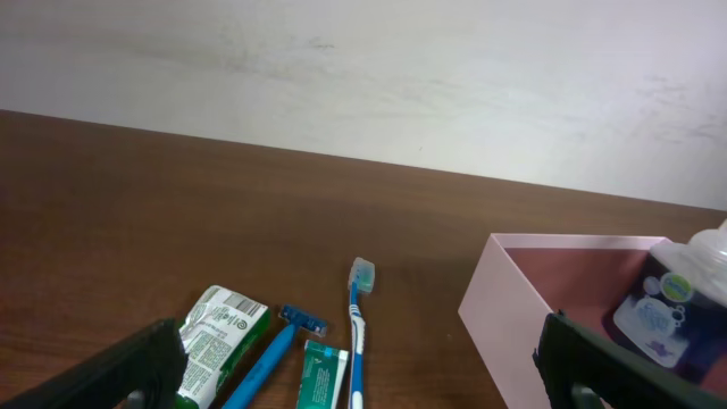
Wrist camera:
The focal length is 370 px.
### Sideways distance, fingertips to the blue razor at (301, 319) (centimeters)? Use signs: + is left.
+5.1

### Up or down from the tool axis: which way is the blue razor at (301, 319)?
down

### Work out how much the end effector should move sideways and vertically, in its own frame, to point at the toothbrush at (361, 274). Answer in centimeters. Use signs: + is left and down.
+0.3, +14.4

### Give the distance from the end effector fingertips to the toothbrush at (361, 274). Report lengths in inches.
10.3

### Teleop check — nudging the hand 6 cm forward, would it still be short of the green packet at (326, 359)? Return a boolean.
true

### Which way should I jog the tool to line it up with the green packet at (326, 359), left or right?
left

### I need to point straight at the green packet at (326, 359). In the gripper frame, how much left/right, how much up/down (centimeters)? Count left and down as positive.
+2.8, +14.9

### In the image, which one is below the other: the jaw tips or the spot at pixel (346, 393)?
the spot at pixel (346, 393)

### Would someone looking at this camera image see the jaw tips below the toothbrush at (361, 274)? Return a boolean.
true

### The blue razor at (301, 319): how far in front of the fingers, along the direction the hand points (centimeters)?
15.7

